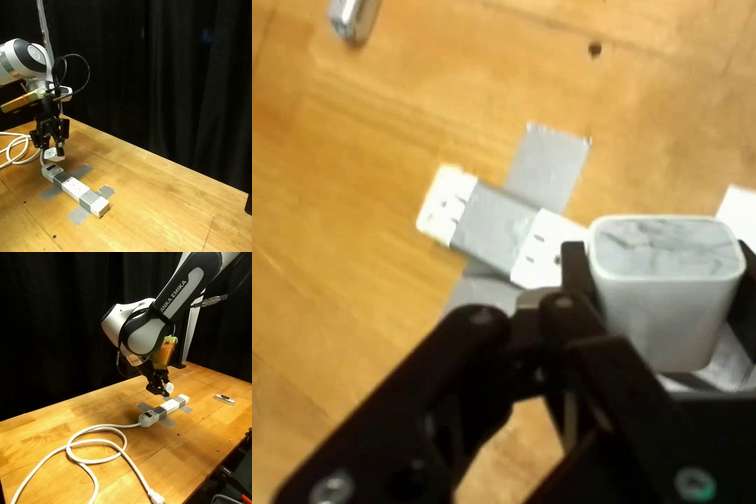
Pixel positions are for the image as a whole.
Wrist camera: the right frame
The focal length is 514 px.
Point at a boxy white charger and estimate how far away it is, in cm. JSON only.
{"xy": [666, 315], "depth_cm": 14.7}
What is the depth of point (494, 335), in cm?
11.2
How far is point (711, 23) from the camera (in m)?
0.292
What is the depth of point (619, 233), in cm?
15.3
